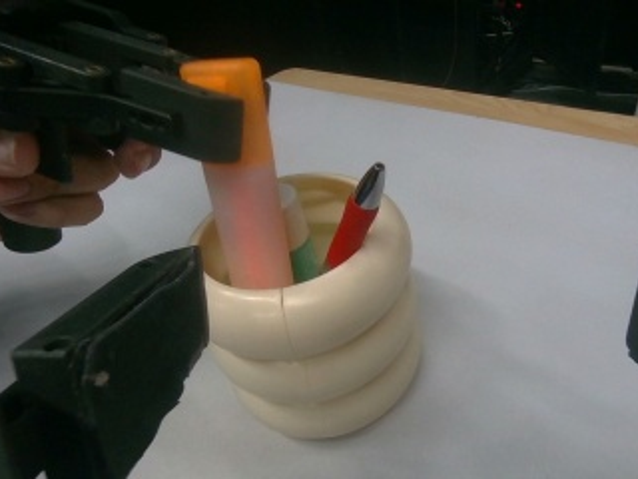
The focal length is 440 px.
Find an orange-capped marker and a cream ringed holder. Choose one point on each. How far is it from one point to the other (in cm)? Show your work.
Orange-capped marker: at (244, 180), depth ≈ 16.0 cm
Cream ringed holder: at (314, 320), depth ≈ 15.5 cm
Gap across the image ≈ 5.7 cm
Depth gap = 16.0 - 15.5 = 0.5 cm
Total distance = √(gap across the image² + depth gap²) = √(5.7² + 0.5²) = 5.7 cm
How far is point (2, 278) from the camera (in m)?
0.35
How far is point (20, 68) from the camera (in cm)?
12.8
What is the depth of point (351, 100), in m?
0.53
